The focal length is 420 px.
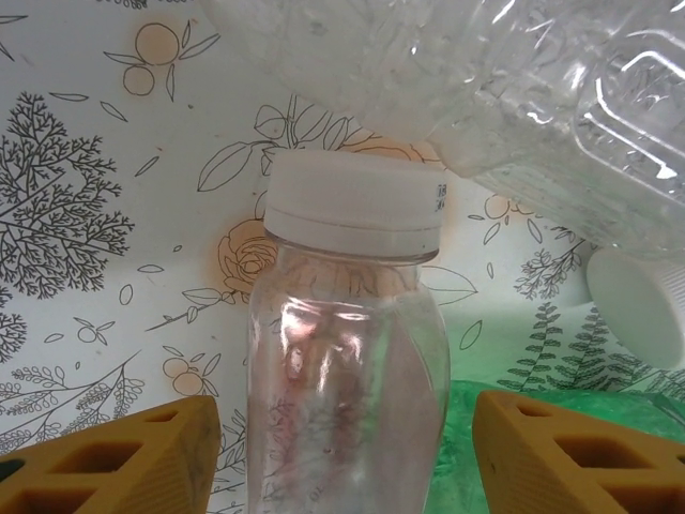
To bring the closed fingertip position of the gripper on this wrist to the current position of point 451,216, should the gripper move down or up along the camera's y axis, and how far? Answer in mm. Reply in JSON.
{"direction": "up", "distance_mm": 48}

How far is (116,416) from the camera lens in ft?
0.48

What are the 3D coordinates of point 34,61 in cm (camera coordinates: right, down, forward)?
(-8.2, -5.3, 11.3)

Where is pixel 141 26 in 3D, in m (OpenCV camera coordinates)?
(-0.053, -0.062, 0.112)

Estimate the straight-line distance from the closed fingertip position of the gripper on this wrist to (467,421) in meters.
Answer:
0.08

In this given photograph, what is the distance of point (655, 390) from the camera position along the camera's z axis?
0.16m

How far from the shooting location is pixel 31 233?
12.6cm

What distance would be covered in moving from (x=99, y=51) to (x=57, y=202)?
0.04 meters

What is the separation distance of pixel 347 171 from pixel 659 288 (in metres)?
0.09

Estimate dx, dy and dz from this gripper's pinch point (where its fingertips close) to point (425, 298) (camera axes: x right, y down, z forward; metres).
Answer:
(0.027, -0.021, 0.045)

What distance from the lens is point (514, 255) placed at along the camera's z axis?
14.0 cm

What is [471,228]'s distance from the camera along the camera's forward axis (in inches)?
5.38

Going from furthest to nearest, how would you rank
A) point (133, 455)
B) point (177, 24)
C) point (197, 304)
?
1. point (197, 304)
2. point (177, 24)
3. point (133, 455)

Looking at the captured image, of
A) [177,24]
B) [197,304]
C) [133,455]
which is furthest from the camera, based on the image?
[197,304]

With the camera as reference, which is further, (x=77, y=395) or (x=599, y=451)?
(x=77, y=395)

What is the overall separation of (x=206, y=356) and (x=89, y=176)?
6.7 centimetres

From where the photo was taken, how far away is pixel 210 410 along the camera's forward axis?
9.0cm

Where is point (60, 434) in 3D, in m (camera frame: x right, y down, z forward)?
(-0.099, 0.063, 0.148)

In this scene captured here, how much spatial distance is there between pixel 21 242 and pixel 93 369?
0.05m

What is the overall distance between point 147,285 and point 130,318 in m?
0.01

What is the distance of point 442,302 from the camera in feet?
0.47

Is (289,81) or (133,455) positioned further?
(289,81)

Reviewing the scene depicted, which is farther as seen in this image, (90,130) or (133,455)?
(90,130)

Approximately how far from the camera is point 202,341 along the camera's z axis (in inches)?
5.57

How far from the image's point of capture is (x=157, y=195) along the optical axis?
0.13m

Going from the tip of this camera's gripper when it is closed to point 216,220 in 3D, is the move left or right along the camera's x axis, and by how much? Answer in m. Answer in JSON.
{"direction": "left", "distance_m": 0.039}

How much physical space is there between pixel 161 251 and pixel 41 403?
0.234 feet
